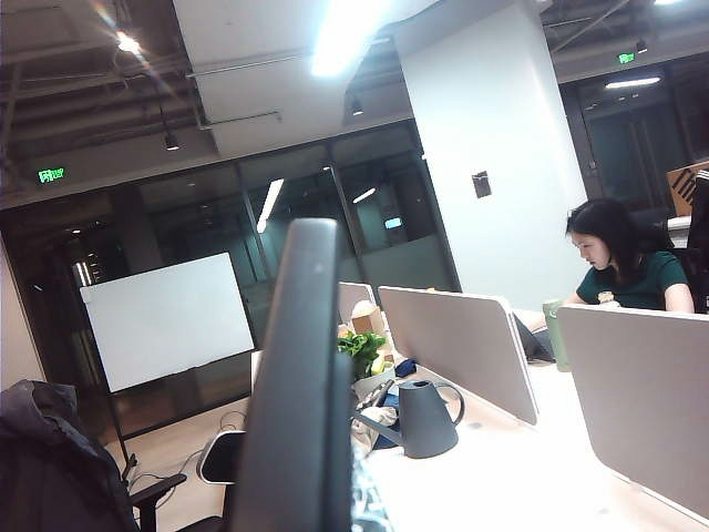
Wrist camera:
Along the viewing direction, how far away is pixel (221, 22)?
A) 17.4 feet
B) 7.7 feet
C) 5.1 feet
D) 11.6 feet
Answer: D
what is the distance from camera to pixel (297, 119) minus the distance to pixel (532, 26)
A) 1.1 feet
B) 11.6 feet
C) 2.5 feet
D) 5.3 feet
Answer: D
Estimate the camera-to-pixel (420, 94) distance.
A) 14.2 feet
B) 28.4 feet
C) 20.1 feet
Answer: A
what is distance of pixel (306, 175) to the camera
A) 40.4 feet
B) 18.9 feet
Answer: B
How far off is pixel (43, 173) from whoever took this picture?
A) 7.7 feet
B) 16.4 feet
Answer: B
